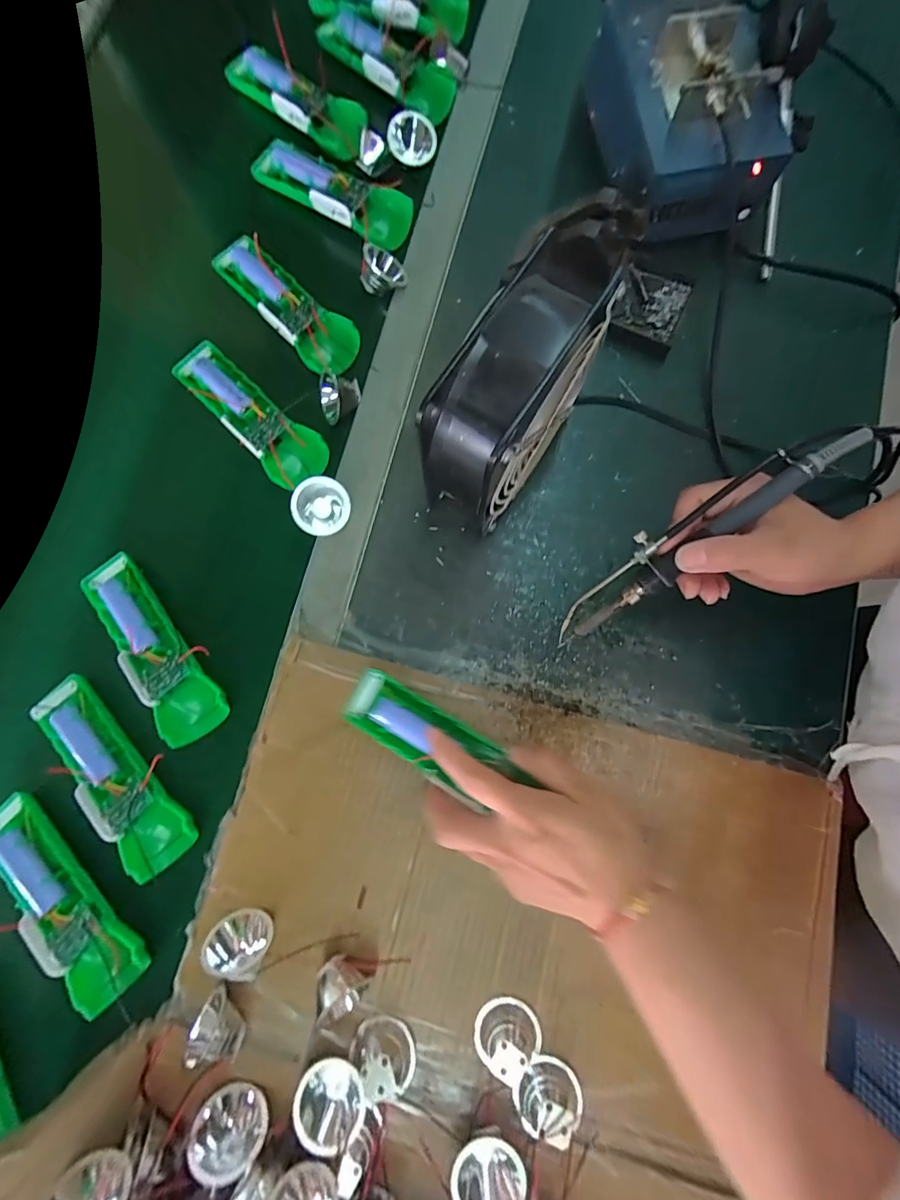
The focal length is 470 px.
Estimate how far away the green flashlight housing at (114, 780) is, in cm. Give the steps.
Opposite edges: (45, 696), (175, 863)
Physical size ~ 15.6 cm
Apparent size = sqrt((175 - 45)**2 + (863 - 696)**2) = 212 px
Depth = focal length * physical size / apparent size = 470 * 15.6 / 212 = 34.6 cm
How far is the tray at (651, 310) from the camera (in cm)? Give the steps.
Opposite edges: (679, 275), (649, 353)
Physical size ~ 7.5 cm
Apparent size = sqrt((679 - 649)**2 + (353 - 275)**2) = 84 px
Depth = focal length * physical size / apparent size = 470 * 7.5 / 84 = 42.0 cm
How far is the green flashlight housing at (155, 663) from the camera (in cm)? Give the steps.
Opposite edges: (100, 566), (205, 736)
Physical size ~ 15.5 cm
Apparent size = sqrt((205 - 100)**2 + (736 - 566)**2) = 200 px
Depth = focal length * physical size / apparent size = 470 * 15.5 / 200 = 36.4 cm
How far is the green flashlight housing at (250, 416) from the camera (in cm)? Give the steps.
Opposite edges: (196, 346), (317, 476)
Physical size ~ 14.7 cm
Apparent size = sqrt((317 - 196)**2 + (476 - 346)**2) = 178 px
Depth = focal length * physical size / apparent size = 470 * 14.7 / 178 = 38.8 cm
